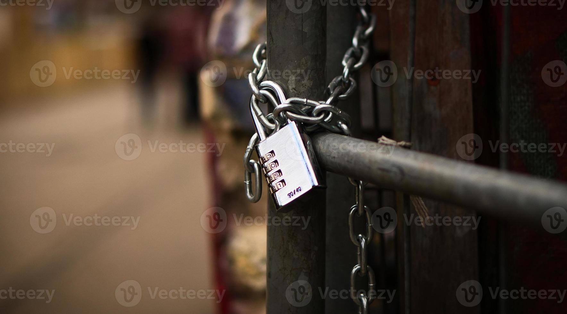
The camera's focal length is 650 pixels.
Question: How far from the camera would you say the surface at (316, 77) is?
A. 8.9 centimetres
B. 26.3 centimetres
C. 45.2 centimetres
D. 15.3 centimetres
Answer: C.

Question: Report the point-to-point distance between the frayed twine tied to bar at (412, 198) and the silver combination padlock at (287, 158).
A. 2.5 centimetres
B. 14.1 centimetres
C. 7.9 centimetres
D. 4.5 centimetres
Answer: B.

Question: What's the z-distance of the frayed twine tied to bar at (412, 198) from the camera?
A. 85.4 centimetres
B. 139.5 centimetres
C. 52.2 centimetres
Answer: C.

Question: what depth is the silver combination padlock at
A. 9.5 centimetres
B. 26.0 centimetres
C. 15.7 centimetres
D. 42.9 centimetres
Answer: D.

